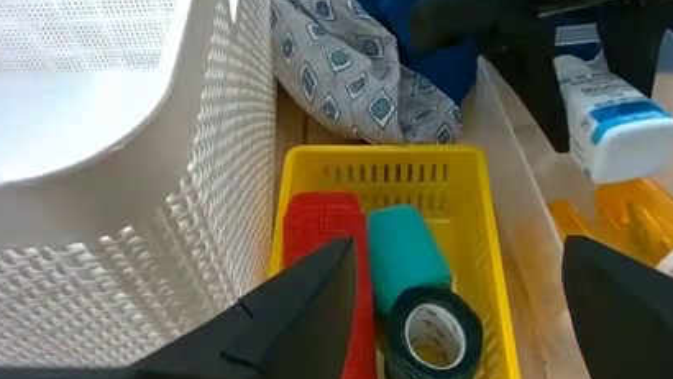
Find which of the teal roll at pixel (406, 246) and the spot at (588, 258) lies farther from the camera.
The teal roll at pixel (406, 246)

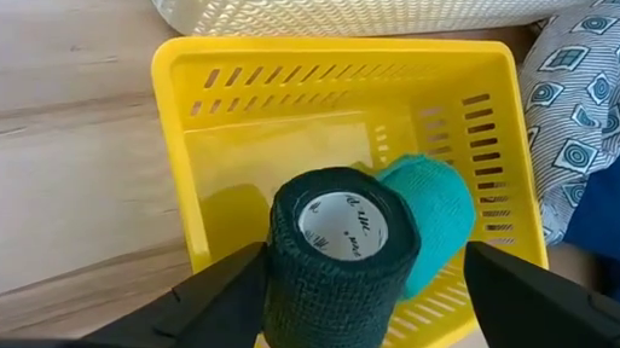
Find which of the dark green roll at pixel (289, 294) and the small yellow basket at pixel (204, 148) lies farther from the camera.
The small yellow basket

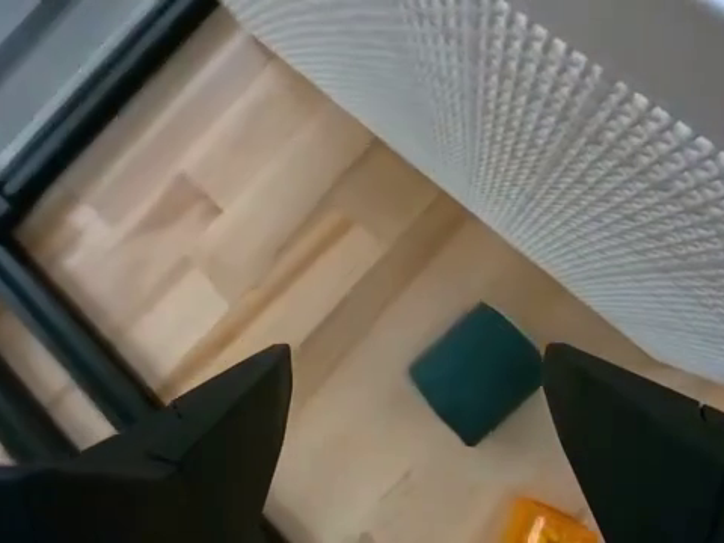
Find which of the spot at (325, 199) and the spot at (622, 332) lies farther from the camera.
The spot at (325, 199)

